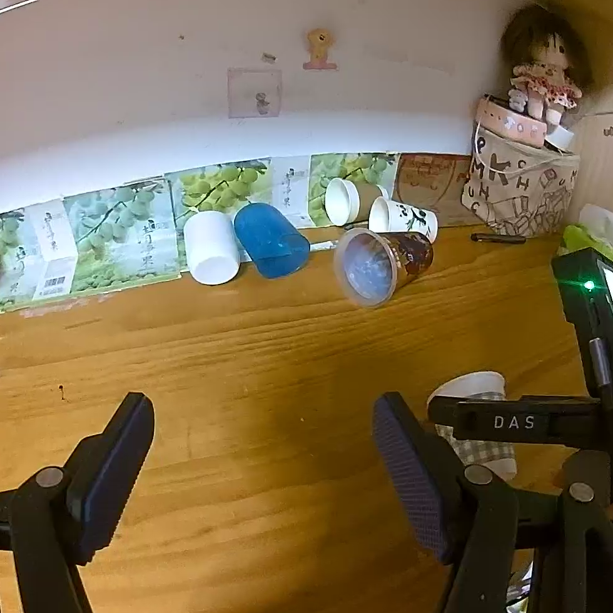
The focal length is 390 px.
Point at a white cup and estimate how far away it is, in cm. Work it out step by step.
Location: (211, 241)
Endpoints: (186, 251), (237, 244)
Size in pixels = sqrt((237 - 186)**2 + (251 - 244)**2) = 51 px
Real size ~ 6.3 cm
Depth = focal length * real size / size in pixels = 390 * 6.3 / 51 = 48.2 cm
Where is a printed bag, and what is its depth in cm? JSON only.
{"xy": [520, 187], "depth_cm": 49.7}
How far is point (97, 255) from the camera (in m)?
0.53
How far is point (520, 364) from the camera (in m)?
0.35
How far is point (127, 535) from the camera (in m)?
0.24
